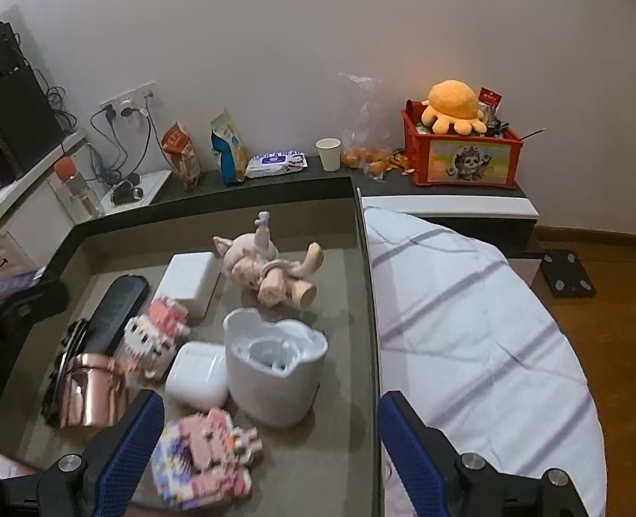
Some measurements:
**How much distance separates the camera from the rose-gold cylinder located at (89,396) in inches?**
6.0 inches

**Please estimate how far the earbud case located at (197,374) lies from the red box located at (465,155). (in inches)**
35.2 inches

**How far is the rose-gold cylinder located at (89,396) located from pixel (130,341) in inches?**
2.0 inches

**What's the 3D distance pixel (295,253) to the white striped cover located at (481,328) in inches?**
6.3 inches

**Pixel (408,209) to pixel (143,83), how far in inches?**
36.9 inches

**what is distance between pixel (254,408) and pixel (411,87)
(in inches)**
40.8 inches

**Check whether the distance from the camera to pixel (408,209) is below 80 inches. (yes/no)**
yes

